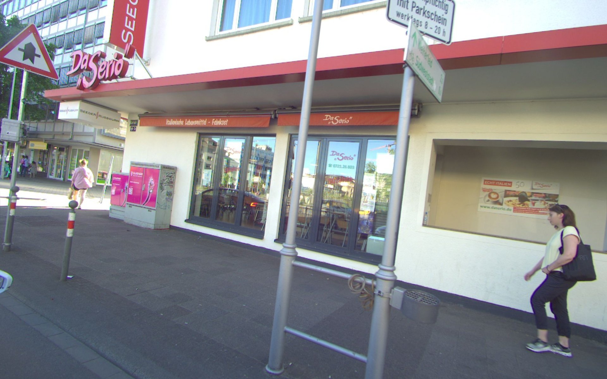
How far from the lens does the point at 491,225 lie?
22.1 ft

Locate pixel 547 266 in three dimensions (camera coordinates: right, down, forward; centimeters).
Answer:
(300, 82, 386)

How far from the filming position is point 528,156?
6514 mm

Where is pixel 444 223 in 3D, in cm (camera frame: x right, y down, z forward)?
(321, 56, 721)

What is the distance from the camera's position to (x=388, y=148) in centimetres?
1264

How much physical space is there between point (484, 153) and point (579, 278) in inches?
159

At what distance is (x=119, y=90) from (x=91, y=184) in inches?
211

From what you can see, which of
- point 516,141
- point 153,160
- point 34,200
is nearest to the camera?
point 516,141

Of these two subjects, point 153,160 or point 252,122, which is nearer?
point 252,122

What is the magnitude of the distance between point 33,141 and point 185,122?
89.8 feet

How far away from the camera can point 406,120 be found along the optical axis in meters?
2.19

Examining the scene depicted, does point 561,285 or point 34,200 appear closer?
point 561,285

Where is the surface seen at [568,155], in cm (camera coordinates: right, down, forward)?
(524, -81, 619)

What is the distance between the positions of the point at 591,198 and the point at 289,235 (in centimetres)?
611

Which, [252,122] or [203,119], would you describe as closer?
[252,122]

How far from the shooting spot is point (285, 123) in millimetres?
6634

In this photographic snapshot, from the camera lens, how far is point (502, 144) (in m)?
5.27

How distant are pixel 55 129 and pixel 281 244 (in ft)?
105

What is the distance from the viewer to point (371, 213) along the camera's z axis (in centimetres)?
611

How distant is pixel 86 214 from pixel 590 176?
42.9 feet

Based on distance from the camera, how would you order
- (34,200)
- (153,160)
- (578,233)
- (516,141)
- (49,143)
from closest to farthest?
(578,233) < (516,141) < (153,160) < (34,200) < (49,143)

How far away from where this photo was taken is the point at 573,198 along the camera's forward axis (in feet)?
20.1

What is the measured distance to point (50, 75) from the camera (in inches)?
204
